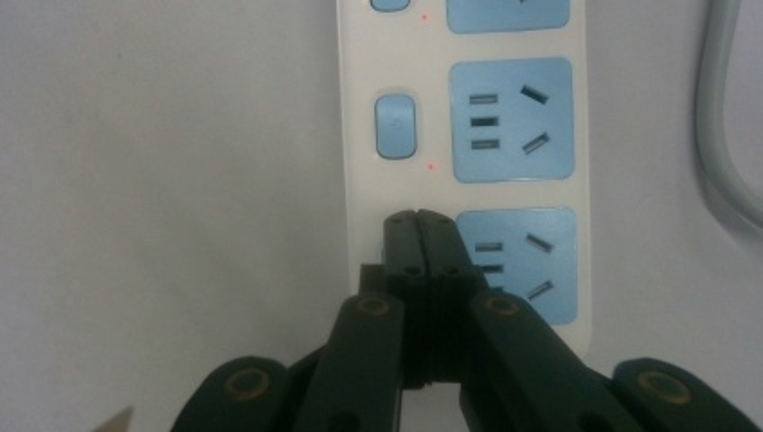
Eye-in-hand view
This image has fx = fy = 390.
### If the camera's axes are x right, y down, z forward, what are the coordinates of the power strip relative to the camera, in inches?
(0.9, -1.5, 4.4)

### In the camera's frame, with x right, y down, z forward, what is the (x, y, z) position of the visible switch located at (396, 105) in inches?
(0.2, -1.2, 4.4)

